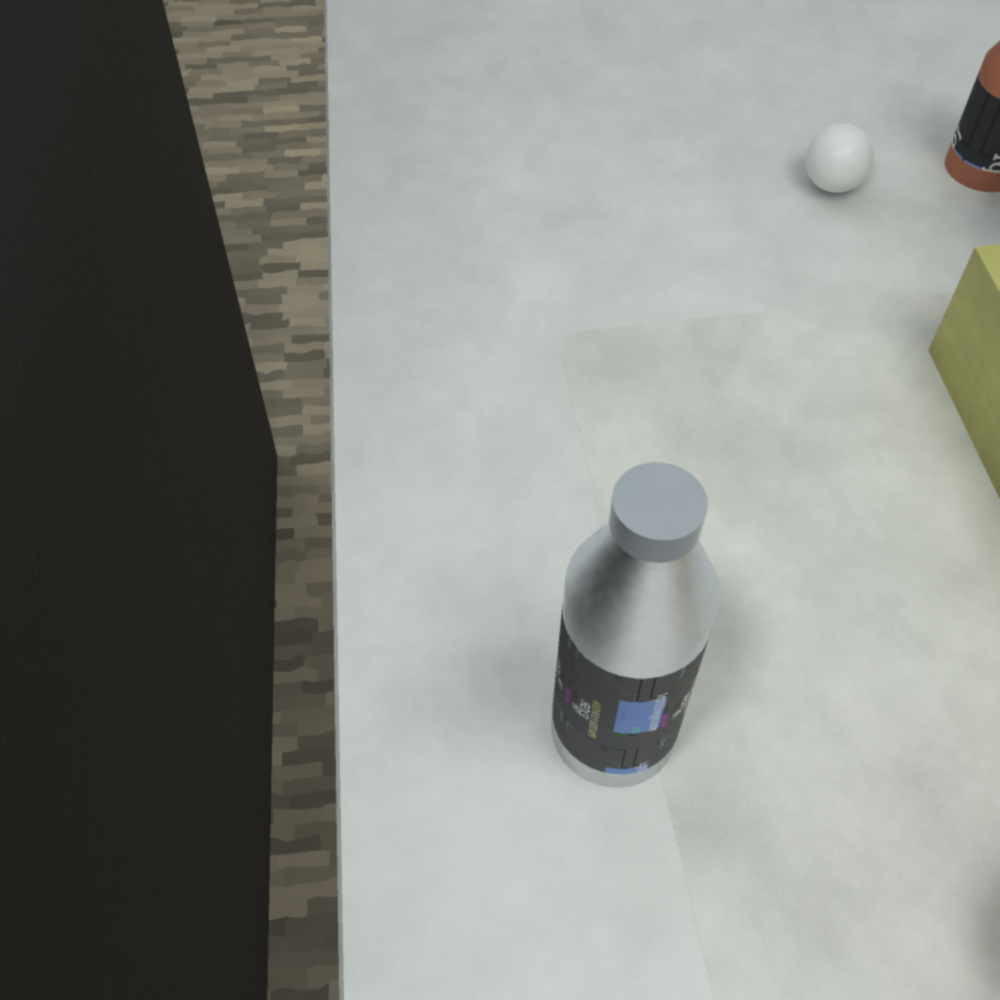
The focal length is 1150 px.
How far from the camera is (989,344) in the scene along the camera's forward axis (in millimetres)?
566

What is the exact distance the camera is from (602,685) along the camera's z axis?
41.4 cm

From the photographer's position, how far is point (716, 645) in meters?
0.525

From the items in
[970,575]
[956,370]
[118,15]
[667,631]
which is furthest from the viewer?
[118,15]

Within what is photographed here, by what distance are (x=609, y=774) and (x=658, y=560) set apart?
0.147 m

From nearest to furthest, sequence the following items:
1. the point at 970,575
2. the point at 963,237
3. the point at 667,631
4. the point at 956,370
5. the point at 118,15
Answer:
the point at 667,631 < the point at 970,575 < the point at 956,370 < the point at 963,237 < the point at 118,15

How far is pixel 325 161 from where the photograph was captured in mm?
1759

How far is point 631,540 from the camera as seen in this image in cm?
35.8

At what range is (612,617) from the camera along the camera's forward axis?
384 mm

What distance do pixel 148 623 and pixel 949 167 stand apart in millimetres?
580

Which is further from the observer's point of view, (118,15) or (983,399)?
(118,15)

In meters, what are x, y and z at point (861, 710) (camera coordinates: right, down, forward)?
(0.159, 0.093, 0.506)

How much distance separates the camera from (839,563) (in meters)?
0.550

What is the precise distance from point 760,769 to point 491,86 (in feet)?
1.613

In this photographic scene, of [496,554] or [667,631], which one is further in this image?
[496,554]

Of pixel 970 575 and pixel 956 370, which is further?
pixel 956 370

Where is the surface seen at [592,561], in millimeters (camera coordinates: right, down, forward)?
(31, 21, 386)

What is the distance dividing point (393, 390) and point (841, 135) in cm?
30.7

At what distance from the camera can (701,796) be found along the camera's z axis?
48.3 cm

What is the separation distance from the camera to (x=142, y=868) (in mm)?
680

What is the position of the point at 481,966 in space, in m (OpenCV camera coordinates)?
(-0.007, 0.180, 0.444)

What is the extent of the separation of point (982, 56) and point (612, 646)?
1.994 feet

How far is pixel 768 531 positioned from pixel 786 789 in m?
0.131
